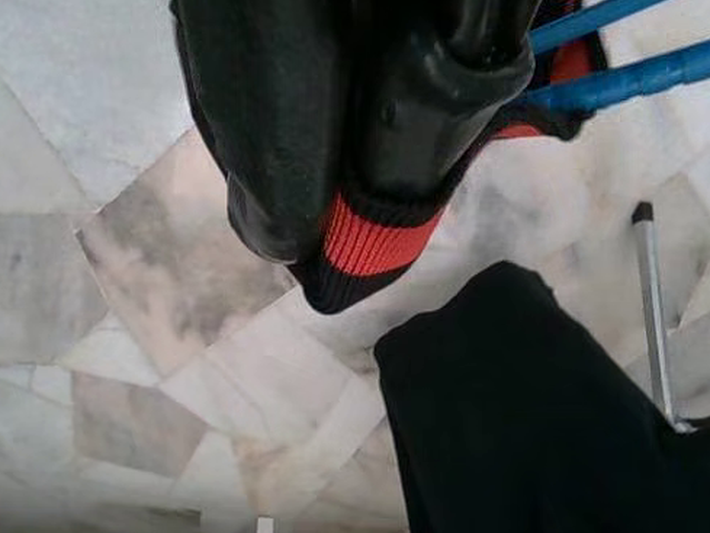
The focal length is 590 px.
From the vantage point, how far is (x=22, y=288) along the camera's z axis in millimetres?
892

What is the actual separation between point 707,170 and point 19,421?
3.940 ft

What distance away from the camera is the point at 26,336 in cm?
86.7

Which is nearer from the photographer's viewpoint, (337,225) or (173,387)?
(337,225)

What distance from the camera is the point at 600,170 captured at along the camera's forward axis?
3.426 feet

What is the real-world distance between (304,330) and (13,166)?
0.518 meters

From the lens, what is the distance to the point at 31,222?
3.093 ft

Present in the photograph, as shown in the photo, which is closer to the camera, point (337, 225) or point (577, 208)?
point (337, 225)

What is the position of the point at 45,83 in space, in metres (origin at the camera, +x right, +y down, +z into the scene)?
(-0.427, -0.253, 0.792)

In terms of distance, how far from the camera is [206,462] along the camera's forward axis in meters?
0.898

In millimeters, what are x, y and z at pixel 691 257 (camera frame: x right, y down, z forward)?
(527, -14, 954)

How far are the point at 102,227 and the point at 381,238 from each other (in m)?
0.961

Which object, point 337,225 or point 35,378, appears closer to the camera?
point 337,225

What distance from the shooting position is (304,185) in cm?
6.6

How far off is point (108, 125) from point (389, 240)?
0.870 metres

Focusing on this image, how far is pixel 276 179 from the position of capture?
0.066 m

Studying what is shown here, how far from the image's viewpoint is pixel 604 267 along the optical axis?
93.3 centimetres

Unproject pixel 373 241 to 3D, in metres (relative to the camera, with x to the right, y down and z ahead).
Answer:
(0.002, -0.003, 0.074)

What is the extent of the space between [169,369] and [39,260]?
281 mm

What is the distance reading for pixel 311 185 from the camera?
0.066m

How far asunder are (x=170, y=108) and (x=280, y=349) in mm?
387
